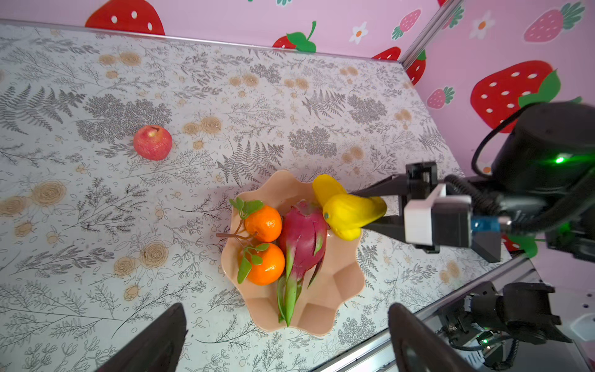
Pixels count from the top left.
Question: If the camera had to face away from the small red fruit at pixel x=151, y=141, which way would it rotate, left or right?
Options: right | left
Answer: right

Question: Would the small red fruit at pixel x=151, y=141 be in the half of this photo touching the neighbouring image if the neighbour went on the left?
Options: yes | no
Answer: yes

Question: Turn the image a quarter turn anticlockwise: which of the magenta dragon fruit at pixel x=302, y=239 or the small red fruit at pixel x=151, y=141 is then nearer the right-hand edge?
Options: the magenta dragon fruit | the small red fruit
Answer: the magenta dragon fruit

